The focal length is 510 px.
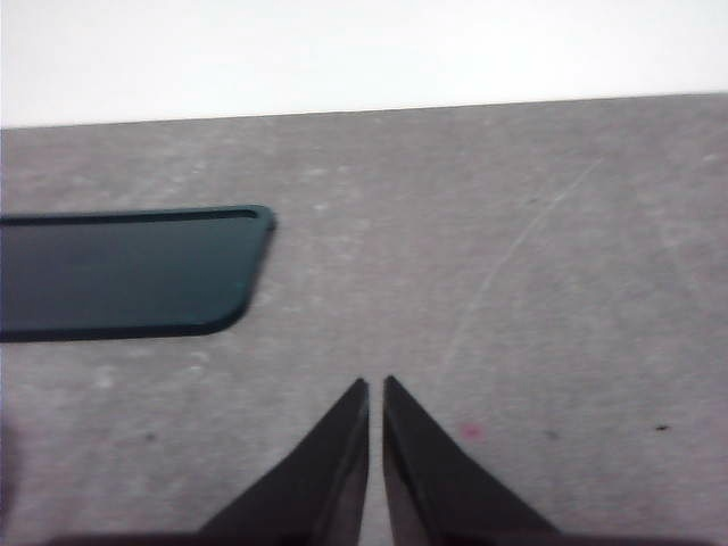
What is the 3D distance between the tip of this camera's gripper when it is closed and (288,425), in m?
0.152

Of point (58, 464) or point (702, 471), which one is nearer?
point (702, 471)

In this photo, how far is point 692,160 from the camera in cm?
50.3

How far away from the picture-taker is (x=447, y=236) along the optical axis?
0.407 metres

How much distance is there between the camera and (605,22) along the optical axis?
2.041 feet

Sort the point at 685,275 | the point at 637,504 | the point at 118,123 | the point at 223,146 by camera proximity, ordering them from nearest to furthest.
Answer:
the point at 637,504 → the point at 685,275 → the point at 223,146 → the point at 118,123

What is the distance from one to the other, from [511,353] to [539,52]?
49.0cm

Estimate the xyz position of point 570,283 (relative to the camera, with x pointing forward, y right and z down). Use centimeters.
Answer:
(34.7, 13.3, 0.8)

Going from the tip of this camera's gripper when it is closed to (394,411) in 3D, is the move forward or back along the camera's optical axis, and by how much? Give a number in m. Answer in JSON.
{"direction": "back", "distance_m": 0.021}

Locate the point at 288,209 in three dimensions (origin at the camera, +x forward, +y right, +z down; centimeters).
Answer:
(45.8, -7.6, -5.5)

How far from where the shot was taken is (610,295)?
1.100 ft

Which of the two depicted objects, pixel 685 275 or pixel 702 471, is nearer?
pixel 702 471

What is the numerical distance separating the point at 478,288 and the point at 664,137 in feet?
1.175

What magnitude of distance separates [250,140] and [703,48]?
0.569 meters

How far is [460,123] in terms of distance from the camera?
2.066 ft

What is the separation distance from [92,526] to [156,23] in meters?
0.594

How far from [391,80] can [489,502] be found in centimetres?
65.3

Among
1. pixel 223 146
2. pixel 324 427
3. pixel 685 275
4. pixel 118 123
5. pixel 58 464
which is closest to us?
pixel 324 427

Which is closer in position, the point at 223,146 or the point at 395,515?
the point at 395,515

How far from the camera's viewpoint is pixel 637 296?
333mm

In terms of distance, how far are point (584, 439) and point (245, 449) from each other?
162mm

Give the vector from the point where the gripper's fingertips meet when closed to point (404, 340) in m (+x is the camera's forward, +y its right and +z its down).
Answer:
(0.184, 0.018, 0.012)

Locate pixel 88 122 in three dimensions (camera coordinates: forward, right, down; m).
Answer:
(0.695, -0.384, -0.201)

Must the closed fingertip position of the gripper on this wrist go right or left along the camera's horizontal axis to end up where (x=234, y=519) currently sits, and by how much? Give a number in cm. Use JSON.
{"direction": "left", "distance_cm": 2.0}

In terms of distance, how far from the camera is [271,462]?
24.3 cm

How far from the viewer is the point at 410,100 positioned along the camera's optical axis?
0.677 meters

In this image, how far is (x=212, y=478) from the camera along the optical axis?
23.7 cm
